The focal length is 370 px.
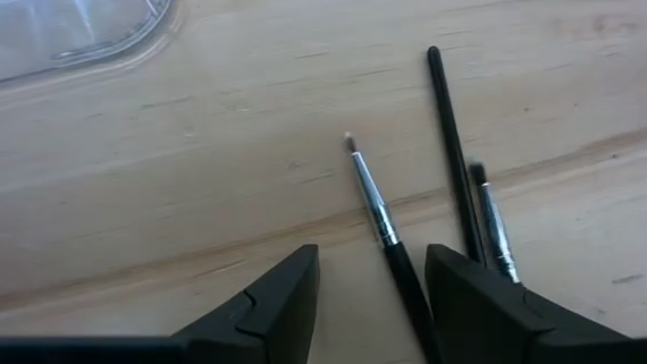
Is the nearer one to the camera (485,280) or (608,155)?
(485,280)

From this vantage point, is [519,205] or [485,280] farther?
[519,205]

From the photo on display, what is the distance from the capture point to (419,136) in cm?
11.1

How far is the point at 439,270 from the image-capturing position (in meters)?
0.09

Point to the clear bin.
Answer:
(67, 27)

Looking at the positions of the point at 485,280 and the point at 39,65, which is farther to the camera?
the point at 39,65

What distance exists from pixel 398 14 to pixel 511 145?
5.5 centimetres

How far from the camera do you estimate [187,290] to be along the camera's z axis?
10.5cm

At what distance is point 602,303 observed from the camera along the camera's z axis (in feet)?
0.33

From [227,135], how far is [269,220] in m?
0.03

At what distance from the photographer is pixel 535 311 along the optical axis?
63 millimetres

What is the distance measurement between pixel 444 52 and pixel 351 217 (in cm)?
6.0

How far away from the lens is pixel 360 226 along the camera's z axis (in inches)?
4.22

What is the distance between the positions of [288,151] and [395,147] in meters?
0.03

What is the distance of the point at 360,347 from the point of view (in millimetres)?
101

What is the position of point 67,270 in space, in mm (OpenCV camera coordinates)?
(-73, 25, 107)

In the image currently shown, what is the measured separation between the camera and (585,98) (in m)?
0.11

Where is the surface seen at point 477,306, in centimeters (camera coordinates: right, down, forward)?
(3.2, 2.6, 7.4)
